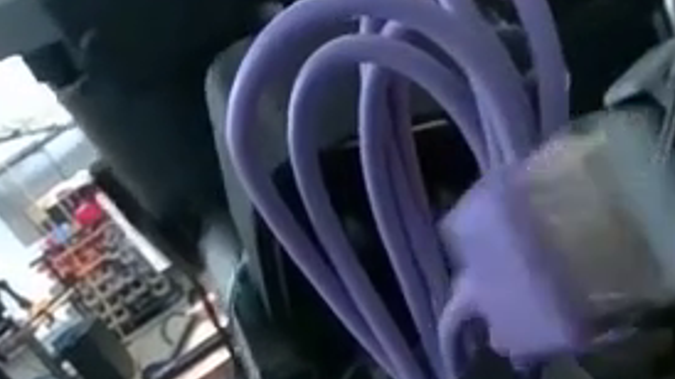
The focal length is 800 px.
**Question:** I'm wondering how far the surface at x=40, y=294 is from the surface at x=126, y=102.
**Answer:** About 5.654 m.

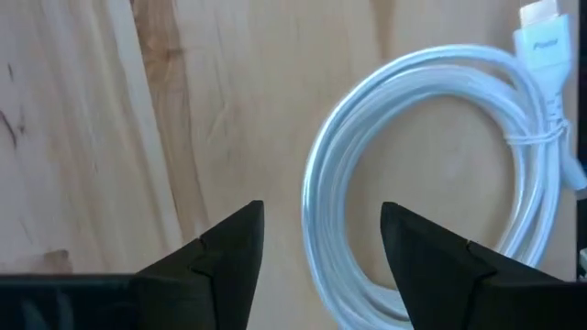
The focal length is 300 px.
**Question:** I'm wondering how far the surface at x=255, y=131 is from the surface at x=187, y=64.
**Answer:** About 0.039 m.

